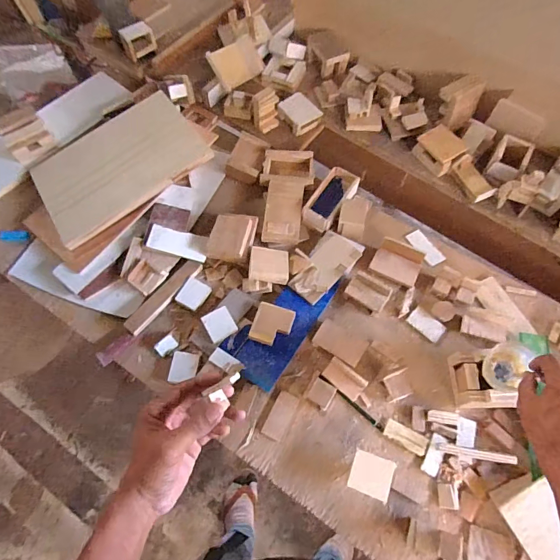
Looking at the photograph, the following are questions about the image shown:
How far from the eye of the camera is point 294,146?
0.848 meters

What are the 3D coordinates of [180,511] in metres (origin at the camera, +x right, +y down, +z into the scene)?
(-0.310, 0.725, 1.206)

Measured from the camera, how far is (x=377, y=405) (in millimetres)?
627

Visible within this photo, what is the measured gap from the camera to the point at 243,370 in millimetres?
632

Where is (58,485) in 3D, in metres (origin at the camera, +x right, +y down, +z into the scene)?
(-0.724, 0.670, 1.258)

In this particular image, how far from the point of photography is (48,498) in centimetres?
123.3

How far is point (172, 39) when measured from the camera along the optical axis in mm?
901

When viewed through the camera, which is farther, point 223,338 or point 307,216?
point 307,216

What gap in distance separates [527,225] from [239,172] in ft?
1.864

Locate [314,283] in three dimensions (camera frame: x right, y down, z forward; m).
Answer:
(0.062, 0.006, 0.687)

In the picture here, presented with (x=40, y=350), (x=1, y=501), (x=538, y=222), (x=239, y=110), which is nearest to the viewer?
(x=538, y=222)

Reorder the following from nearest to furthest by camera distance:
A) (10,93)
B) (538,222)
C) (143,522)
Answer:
(143,522)
(538,222)
(10,93)

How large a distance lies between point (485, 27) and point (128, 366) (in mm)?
1003

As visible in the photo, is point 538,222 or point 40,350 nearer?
point 538,222

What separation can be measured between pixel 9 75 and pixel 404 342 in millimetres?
1857

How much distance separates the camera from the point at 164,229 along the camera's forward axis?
28.21 inches

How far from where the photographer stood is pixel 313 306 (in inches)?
26.89

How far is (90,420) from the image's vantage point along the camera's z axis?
1320 mm

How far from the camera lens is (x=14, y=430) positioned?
1.330m

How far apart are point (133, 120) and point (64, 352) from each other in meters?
0.987

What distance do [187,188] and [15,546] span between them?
1.248 m

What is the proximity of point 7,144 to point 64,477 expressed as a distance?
3.495 ft

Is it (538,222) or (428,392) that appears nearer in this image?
(428,392)
